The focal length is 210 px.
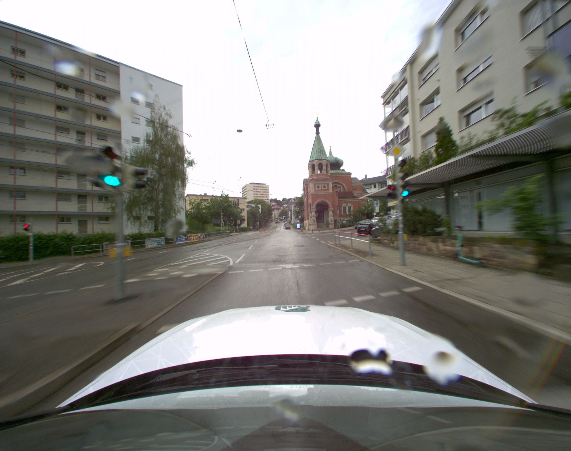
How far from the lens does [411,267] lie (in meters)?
6.89

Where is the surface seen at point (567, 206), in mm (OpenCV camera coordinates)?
(9344, -591, 7178)

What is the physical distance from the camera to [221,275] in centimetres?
663

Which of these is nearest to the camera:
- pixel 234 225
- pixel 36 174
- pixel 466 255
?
pixel 466 255

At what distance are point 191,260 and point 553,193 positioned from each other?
1422 cm

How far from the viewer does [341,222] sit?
150 ft

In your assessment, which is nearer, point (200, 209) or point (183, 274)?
point (183, 274)

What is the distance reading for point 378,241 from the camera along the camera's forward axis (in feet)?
45.7

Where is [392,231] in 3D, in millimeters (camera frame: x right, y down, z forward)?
(5878, 424, 12241)

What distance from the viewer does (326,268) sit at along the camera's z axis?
23.8 ft

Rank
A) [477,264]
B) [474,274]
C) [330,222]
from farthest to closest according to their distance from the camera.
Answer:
[330,222], [477,264], [474,274]

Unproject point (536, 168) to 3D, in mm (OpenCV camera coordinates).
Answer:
(9260, -2060, 8003)

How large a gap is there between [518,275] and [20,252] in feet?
96.2

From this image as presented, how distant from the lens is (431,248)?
9096 millimetres

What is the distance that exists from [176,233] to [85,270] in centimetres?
1830

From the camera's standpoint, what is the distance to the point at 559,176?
24.0ft

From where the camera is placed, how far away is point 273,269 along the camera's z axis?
737cm

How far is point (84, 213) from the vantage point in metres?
26.6

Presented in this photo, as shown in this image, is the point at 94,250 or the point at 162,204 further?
the point at 162,204

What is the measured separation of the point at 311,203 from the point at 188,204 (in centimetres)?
4411

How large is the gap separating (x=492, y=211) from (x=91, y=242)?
2749 centimetres

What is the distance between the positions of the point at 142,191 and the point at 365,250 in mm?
25213

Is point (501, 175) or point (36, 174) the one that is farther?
point (36, 174)
